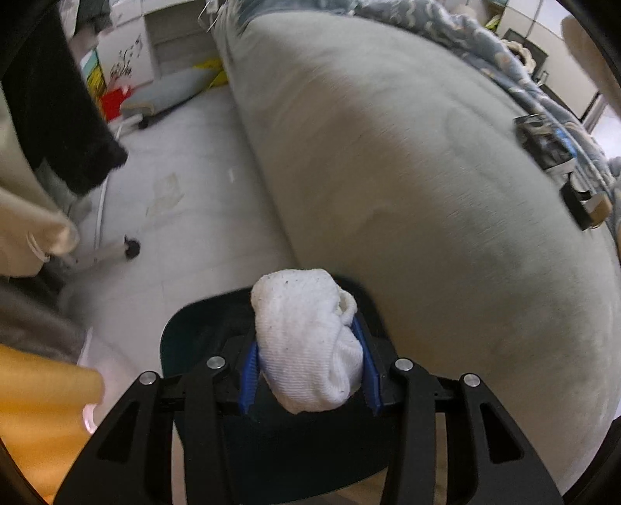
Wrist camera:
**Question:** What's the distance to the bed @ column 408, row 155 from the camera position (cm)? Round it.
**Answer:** Approximately 16 centimetres.

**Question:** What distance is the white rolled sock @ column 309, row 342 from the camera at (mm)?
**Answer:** Approximately 85 millimetres.

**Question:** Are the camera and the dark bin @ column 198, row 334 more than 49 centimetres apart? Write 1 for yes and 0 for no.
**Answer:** 0

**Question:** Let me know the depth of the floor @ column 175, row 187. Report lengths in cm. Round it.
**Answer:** Approximately 61 centimetres.

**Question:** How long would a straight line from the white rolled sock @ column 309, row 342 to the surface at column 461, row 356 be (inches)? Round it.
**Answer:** Approximately 5 inches.

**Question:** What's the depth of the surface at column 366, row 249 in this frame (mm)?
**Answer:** Approximately 213 millimetres.

